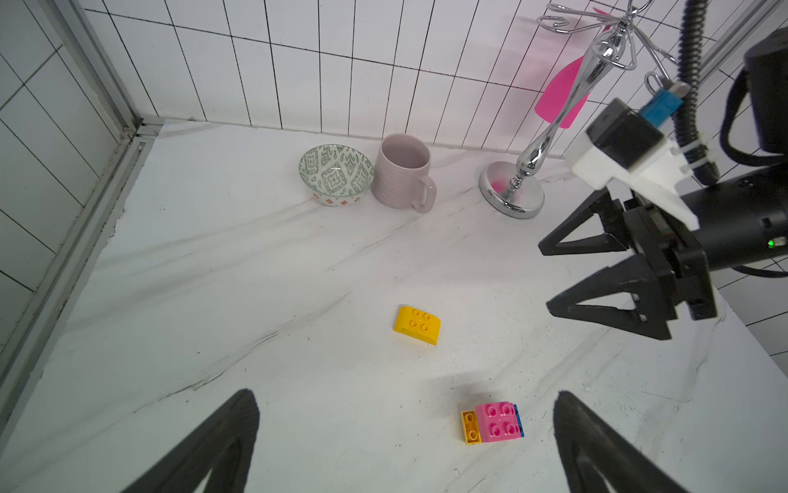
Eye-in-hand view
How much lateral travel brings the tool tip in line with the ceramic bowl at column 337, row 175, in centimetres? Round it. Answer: 12 cm left
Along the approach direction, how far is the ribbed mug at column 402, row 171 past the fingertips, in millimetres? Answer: ~385 mm
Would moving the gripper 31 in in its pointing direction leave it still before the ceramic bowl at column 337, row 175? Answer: no
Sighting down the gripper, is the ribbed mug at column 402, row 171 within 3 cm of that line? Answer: yes
